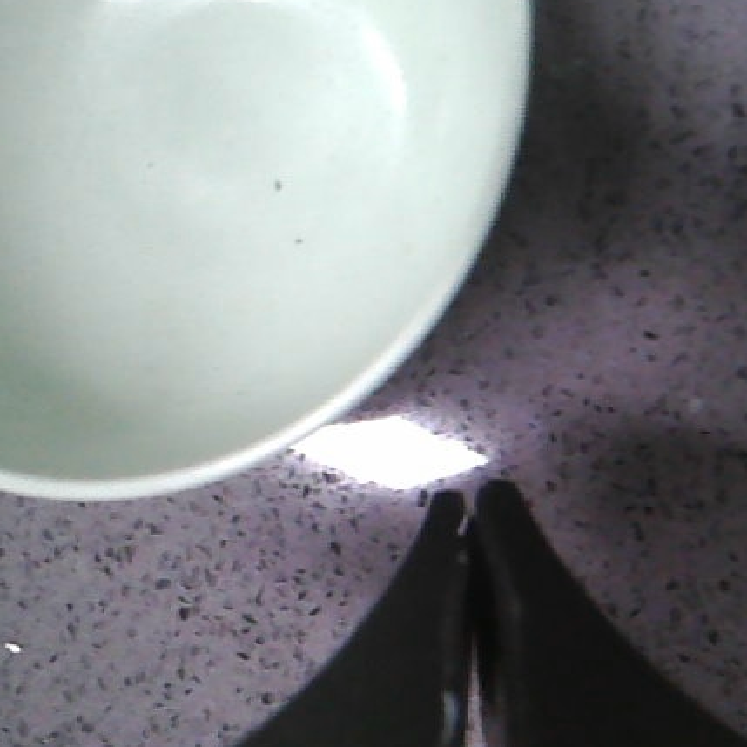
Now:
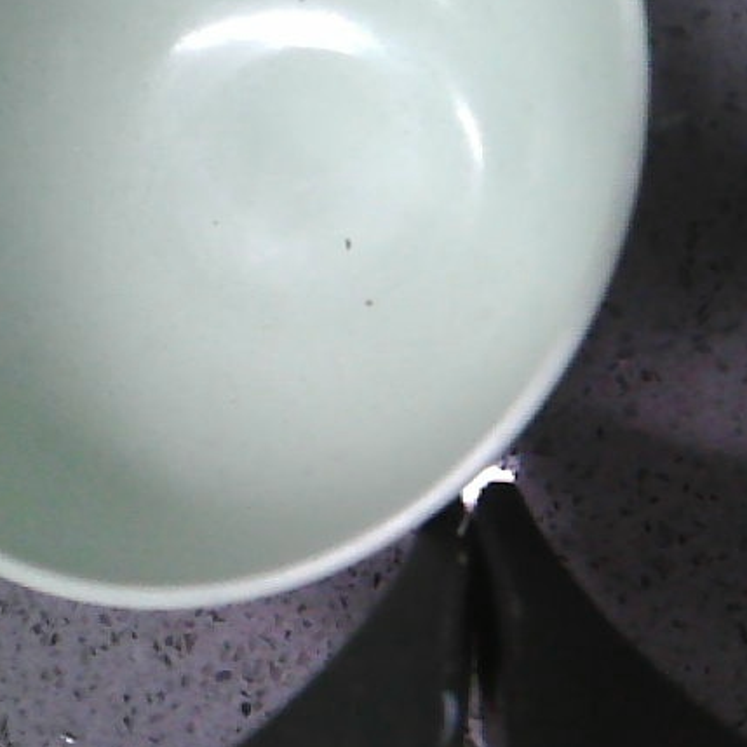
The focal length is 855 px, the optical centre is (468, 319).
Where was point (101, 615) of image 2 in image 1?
[44, 531]
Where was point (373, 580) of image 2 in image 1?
[302, 492]
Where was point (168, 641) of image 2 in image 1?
[108, 553]
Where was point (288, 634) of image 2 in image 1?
[223, 543]
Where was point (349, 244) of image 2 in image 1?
[278, 186]
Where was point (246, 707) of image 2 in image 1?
[184, 612]
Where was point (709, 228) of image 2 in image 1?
[606, 167]
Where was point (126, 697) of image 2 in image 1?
[69, 606]
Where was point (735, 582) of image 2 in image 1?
[629, 485]
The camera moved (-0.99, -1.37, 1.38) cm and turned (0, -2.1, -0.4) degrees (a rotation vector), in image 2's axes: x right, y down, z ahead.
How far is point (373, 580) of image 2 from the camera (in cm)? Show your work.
Same point in image 1: (302, 492)
Lens distortion: small
With the camera's turn undone = (302, 492) rotated by (0, 2.1, 0.4) degrees = (333, 490)
Parallax in y = 490 - 580 = -90 px
Pixels from centre = 490 - 319 = 171 px
Depth = (focal length * move down - pixels from centre * move ahead) / parallax = (855 * (-1.37) - 171 * 1.38) / (-90) = (-1171.35 - 235.98) / (-90) = -1407.33 / (-90) = 15.6 cm
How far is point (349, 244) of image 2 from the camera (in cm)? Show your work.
Same point in image 1: (278, 186)
Lens distortion: small
With the camera's turn undone = (278, 186) rotated by (0, 2.1, 0.4) degrees = (312, 186)
Parallax in y = 186 - 244 = -58 px
Pixels from centre = 186 - 319 = -133 px
Depth = (focal length * move down - pixels from centre * move ahead) / parallax = (855 * (-1.37) - (-133) * 1.38) / (-58) = (-1171.35 - (-183.54)) / (-58) = -987.81 / (-58) = 17.0 cm
